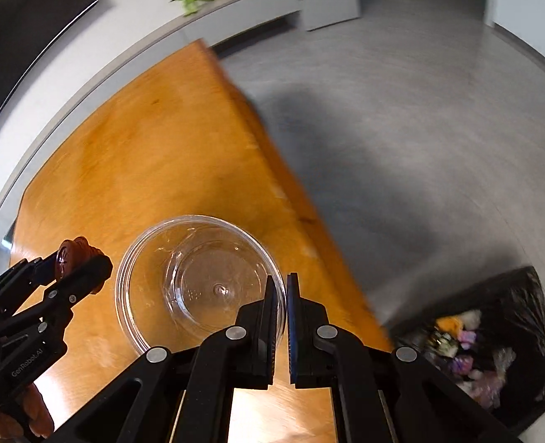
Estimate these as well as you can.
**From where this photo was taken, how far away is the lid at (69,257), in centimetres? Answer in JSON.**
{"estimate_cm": 13.7}

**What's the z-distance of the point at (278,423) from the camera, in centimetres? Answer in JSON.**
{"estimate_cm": 14.7}

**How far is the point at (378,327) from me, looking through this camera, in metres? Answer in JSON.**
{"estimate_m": 0.161}

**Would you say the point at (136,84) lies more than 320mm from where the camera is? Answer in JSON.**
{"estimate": true}

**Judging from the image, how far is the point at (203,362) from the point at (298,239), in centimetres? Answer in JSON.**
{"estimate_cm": 15.0}

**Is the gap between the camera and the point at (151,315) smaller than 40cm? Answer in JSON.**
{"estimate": true}

